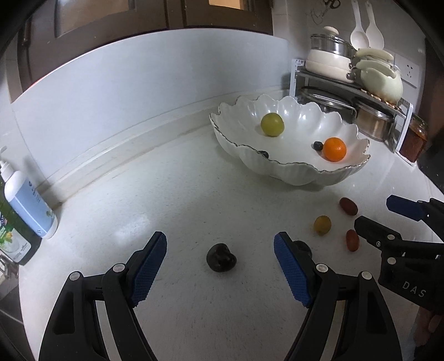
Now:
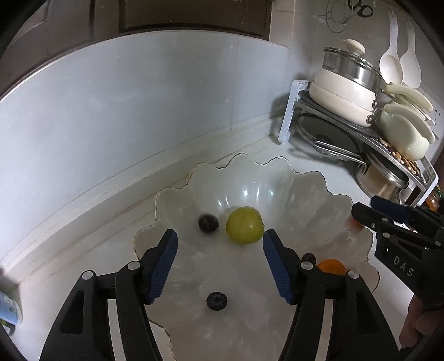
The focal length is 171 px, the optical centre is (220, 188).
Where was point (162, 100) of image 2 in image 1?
[215, 66]
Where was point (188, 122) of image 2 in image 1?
[229, 82]
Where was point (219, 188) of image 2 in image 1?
[254, 110]
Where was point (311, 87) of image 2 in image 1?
[306, 63]
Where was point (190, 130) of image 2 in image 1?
[230, 87]
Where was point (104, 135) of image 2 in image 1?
[182, 78]
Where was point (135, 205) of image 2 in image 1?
[194, 130]
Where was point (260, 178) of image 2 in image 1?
[278, 107]
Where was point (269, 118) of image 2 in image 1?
[280, 89]
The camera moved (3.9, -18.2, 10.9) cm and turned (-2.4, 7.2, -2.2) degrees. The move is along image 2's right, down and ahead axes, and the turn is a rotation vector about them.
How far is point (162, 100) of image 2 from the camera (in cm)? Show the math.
Match in image 1: (215, 66)
Lens distortion: too large to triangulate
Depth ≈ 20.2 cm
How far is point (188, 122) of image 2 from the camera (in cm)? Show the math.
Match in image 1: (229, 82)
Lens distortion: too large to triangulate
Depth ≈ 25.7 cm
